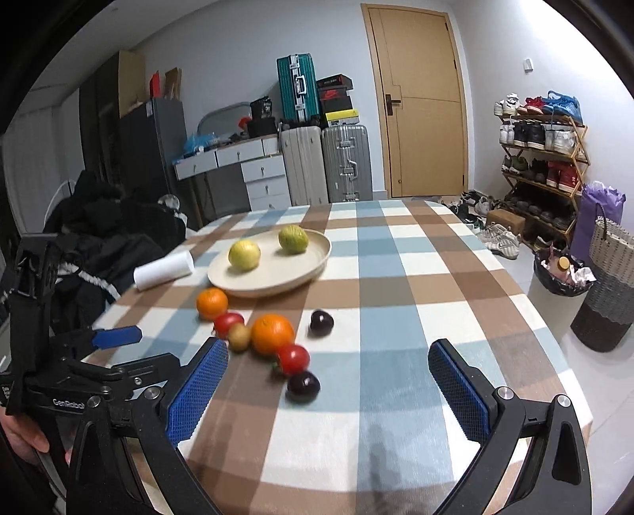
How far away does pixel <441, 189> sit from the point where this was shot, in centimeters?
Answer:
approx. 224.6 centimeters
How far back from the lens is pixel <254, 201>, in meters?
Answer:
approx. 1.873 meters
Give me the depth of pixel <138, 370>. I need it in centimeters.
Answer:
approx. 11.2 centimeters
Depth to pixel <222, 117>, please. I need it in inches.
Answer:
approx. 71.4 inches
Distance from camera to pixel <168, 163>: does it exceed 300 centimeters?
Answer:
no
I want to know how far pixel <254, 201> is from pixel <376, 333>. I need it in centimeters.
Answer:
approx. 188.2 centimeters
